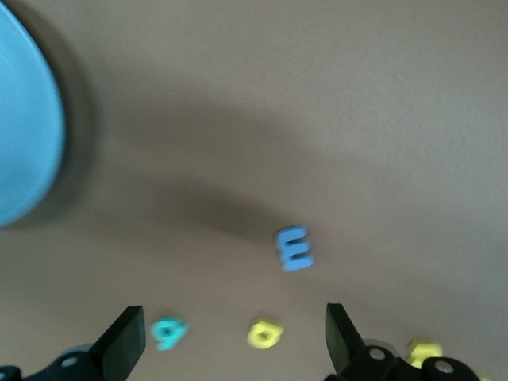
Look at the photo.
How far are the pincers' tips from the blue plate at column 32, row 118? Answer in a sentence.

The straight-line distance between the gripper tips and the blue plate is 22.4 centimeters.

